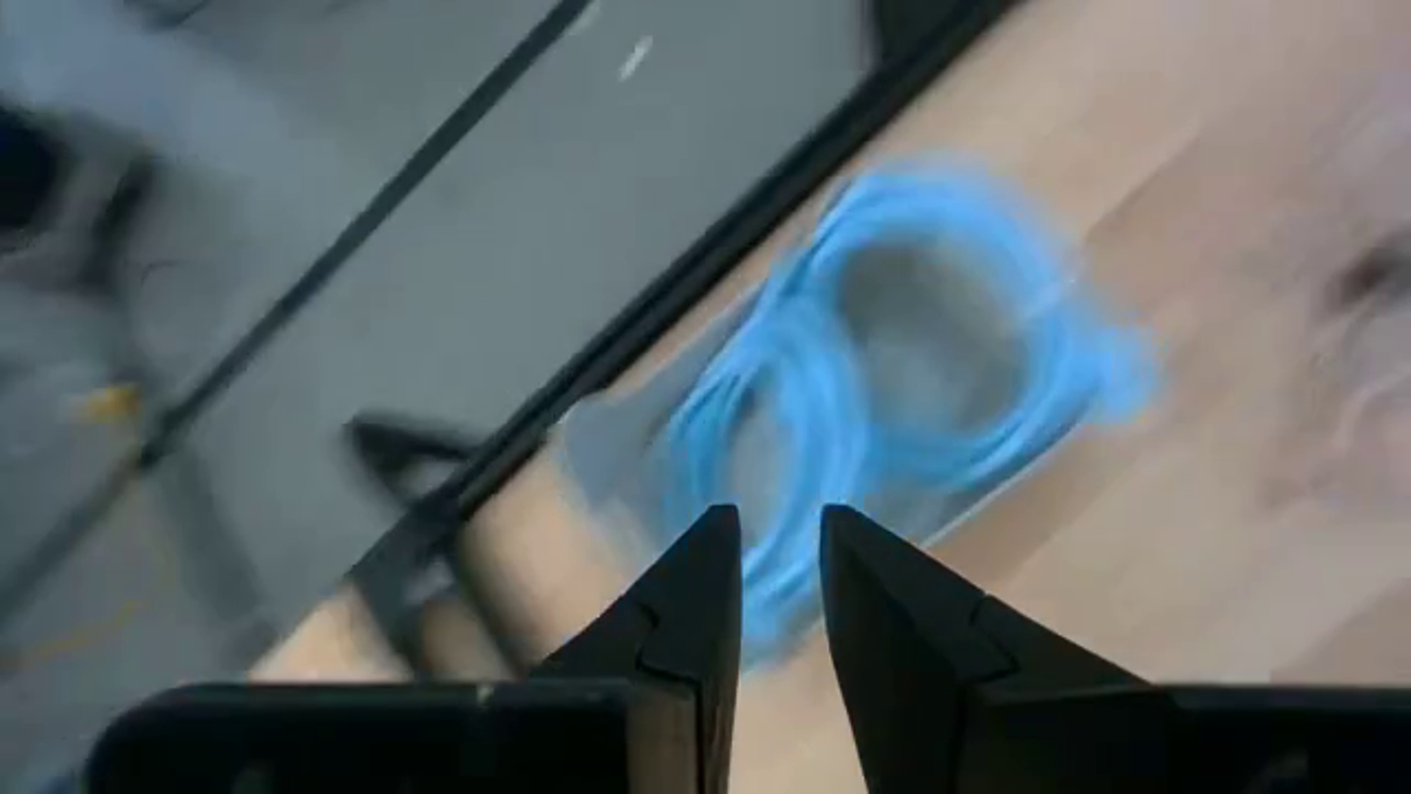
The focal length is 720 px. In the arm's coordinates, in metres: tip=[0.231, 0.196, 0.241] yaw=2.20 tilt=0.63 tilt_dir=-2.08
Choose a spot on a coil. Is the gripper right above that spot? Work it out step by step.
Coil: pixel (927, 420)
Where the gripper would land: (888, 548)
Offset right in the picture ≈ 0.021 m
Offset up in the picture ≈ 0.061 m
Picture right, in the arm's axes = (cos(yaw), sin(yaw)) = (cos(2.20), sin(2.20)) = (-0.589, 0.808)
Picture up, in the arm's axes = (-sin(yaw), cos(yaw)) = (-0.808, -0.589)
Move = offset right × picture right + offset up × picture up = 0.021 × (-0.589, 0.808) + 0.061 × (-0.808, -0.589) = (-0.062, -0.019) m
New position = tip + move = (0.231, 0.196) + (-0.062, -0.019) = (0.169, 0.177) m
Distance to move = √((-0.062)² + (-0.019)²) = 0.065 m
Lined up (within 0.02 m)? 0.065 ≥ 0.02, so no
